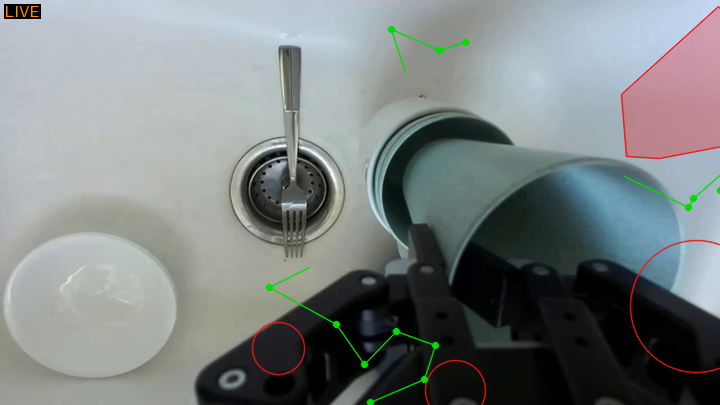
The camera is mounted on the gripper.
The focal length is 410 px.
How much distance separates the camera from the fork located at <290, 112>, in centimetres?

About 38.8 centimeters.

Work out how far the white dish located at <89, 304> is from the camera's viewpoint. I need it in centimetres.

About 39.0 centimeters.

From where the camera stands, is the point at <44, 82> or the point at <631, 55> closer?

The point at <44, 82>.

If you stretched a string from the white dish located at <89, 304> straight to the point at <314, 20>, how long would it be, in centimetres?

About 33.6 centimeters.

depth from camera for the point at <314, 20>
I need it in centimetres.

About 36.5 centimeters.

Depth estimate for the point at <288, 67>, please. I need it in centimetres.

About 37.2 centimeters.

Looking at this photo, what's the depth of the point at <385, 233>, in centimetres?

About 44.5 centimeters.

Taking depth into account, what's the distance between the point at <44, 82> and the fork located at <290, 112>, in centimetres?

About 20.3 centimeters.

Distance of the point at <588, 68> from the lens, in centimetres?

About 40.8 centimeters.

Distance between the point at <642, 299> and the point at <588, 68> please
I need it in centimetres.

About 37.3 centimeters.

